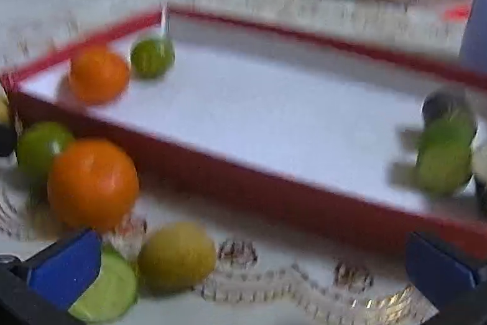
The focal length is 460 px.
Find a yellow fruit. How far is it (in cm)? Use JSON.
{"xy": [177, 256], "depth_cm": 17.3}
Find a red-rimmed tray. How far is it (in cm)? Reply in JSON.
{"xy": [291, 126], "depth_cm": 30.5}
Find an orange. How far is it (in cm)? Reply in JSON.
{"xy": [91, 180], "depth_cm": 19.3}
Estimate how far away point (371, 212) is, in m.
0.191
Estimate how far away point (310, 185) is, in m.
0.197
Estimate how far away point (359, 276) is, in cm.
19.6
